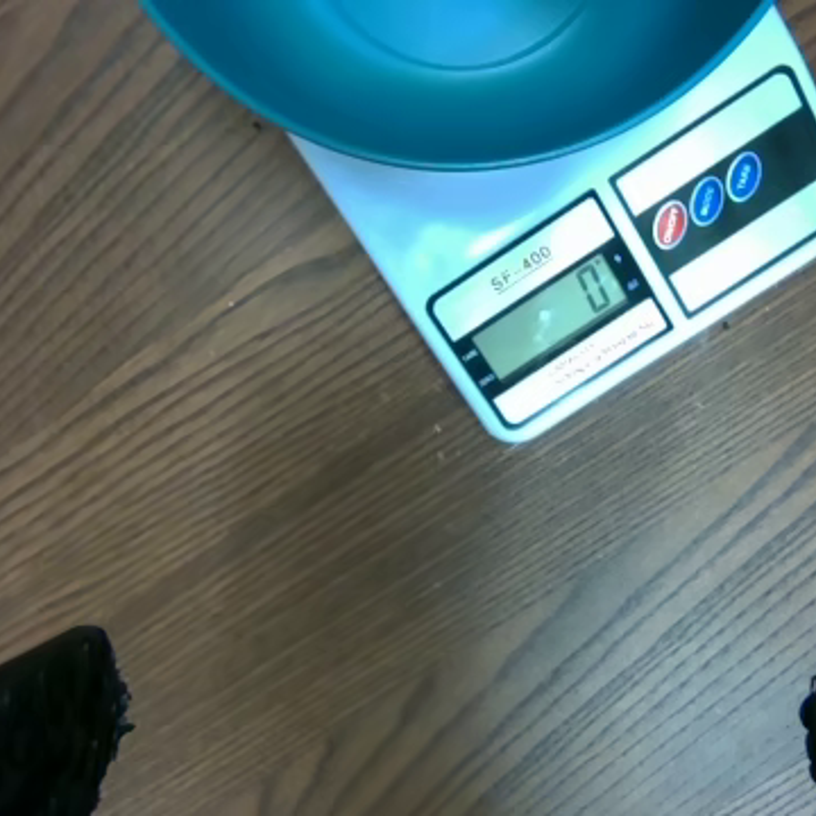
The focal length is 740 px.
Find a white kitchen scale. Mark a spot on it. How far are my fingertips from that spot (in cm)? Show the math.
Where the fingertips would meet: at (472, 670), depth ≈ 9.5 cm
White kitchen scale: at (565, 261), depth ≈ 24.8 cm
Forward = object depth − fingertip depth = 24.8 − 9.5 = 15.3 cm
Right of the fingertips ≈ 3.0 cm
Down from the fingertips ≈ -8.3 cm
Total distance = √(forward² + right² + down²) = √(15.3² + 3.0² + (-8.3)²) = 17.7 cm
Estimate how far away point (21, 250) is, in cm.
26.4
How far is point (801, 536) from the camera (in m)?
0.288
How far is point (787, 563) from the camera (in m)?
0.290
